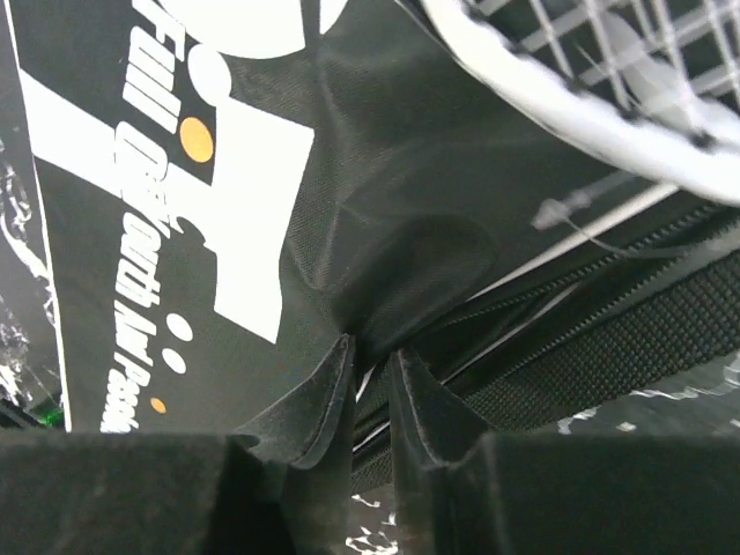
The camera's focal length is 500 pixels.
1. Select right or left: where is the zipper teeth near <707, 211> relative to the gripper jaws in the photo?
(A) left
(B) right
(B) right
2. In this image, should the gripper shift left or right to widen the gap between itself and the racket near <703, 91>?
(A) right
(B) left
(B) left
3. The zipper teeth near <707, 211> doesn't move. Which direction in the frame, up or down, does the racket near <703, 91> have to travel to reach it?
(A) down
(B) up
(A) down
